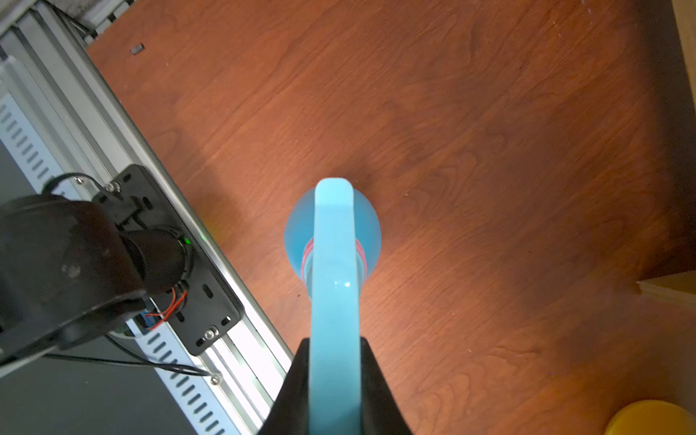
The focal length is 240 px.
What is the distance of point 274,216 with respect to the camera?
0.263m

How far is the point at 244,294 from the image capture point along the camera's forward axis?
26.4cm

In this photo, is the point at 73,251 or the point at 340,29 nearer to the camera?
the point at 73,251

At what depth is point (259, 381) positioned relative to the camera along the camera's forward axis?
26.5 cm

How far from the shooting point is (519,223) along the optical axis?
24.8 cm

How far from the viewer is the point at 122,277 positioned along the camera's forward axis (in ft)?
0.496

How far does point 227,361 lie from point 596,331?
38.3 centimetres

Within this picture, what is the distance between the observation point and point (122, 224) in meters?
0.258

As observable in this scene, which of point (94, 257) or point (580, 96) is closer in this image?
point (94, 257)

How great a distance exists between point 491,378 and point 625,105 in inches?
11.32

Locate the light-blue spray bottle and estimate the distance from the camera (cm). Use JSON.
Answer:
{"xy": [332, 233], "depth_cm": 8.2}

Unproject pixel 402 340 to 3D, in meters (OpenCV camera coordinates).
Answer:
(0.070, 0.124, 0.255)

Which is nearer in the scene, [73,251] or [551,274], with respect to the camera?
[73,251]

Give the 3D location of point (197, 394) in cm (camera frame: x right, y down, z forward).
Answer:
(-15.1, 18.5, 26.8)

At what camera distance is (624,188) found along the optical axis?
0.795 feet

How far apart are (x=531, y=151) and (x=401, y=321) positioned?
0.687ft

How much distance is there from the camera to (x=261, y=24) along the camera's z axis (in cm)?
26.3

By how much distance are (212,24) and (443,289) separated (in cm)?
36.2
